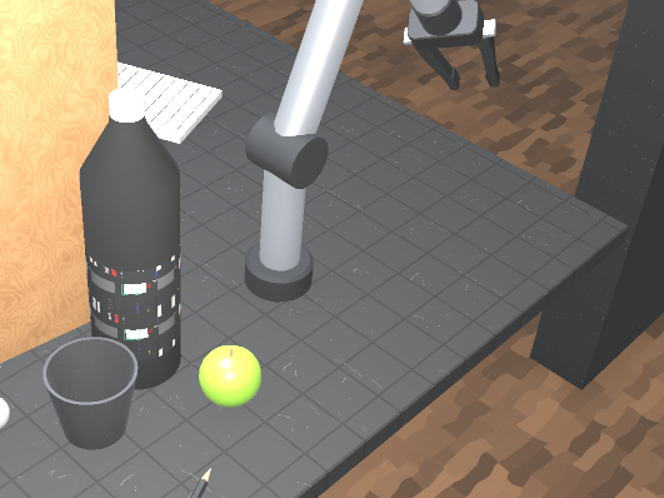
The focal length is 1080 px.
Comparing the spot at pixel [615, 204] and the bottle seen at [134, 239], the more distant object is the spot at pixel [615, 204].
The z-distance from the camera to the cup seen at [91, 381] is 1.03 m.
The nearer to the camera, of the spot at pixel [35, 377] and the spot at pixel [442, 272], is the spot at pixel [35, 377].
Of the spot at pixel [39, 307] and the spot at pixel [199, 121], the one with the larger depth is the spot at pixel [199, 121].
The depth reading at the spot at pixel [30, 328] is 1.08 m.
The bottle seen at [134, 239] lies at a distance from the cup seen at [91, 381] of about 0.17 m.
